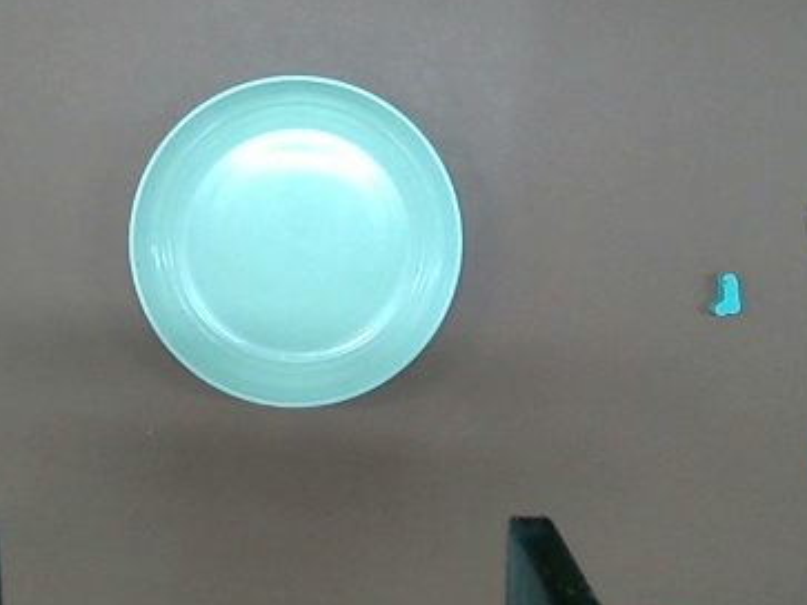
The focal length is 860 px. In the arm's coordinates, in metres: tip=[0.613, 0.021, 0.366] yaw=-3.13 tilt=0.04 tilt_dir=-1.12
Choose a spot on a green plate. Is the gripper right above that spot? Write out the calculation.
Green plate: pixel (296, 239)
Where the gripper would land: (303, 278)
Error right in the picture ≈ -0.003 m
Error up in the picture ≈ 0.024 m
Picture right, in the arm's axes = (cos(yaw), sin(yaw)) = (cos(-3.13), sin(-3.13)) = (-1.000, -0.012)
Picture up, in the arm's axes = (-sin(yaw), cos(yaw)) = (0.012, -1.000)
Move = error right * picture right + error up * picture up = -0.003 * (-1.000, -0.012) + 0.024 * (0.012, -1.000) = (0.003, -0.024) m
New position = tip + move = (0.613, 0.021) + (0.003, -0.024) = (0.616, -0.003) m
Length of the move = sqrt(0.003^2 + (-0.024)^2) = 0.024 m
Lined up (within 0.02 m)? 0.024 >= 0.02, so no
